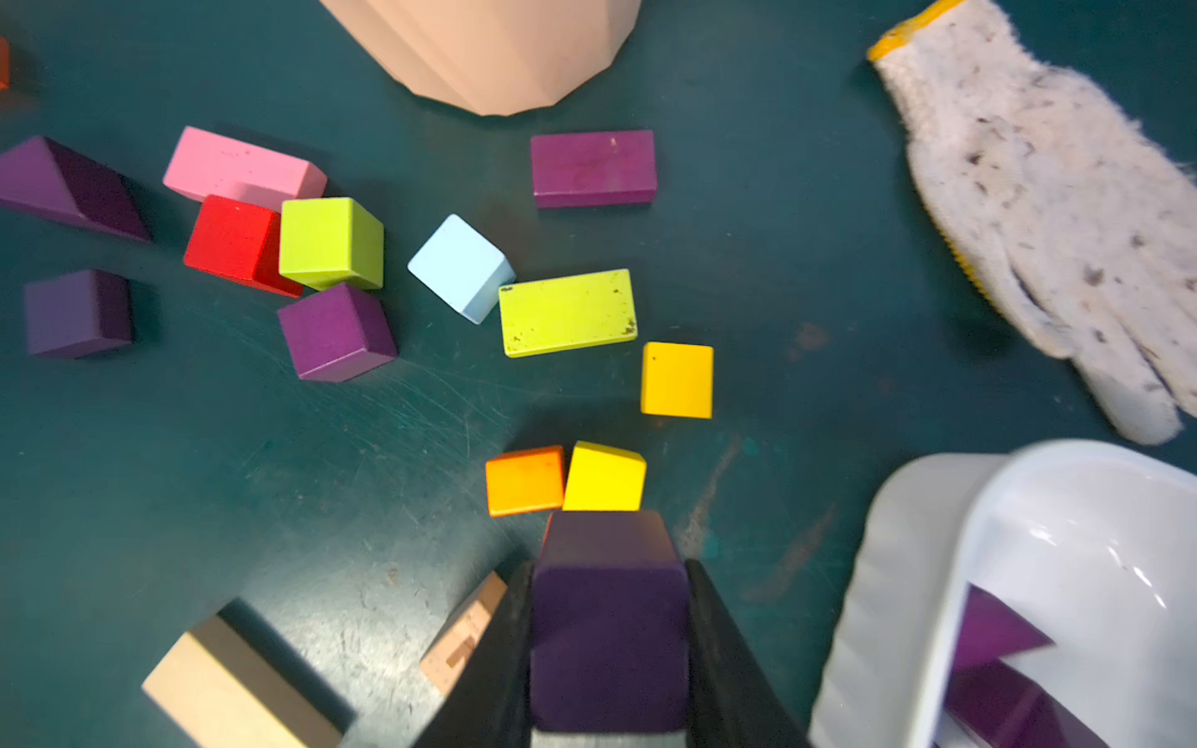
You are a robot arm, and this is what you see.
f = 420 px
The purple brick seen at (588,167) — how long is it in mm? 58
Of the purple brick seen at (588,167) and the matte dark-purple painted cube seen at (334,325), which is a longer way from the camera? purple brick
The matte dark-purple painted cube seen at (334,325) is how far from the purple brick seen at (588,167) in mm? 128
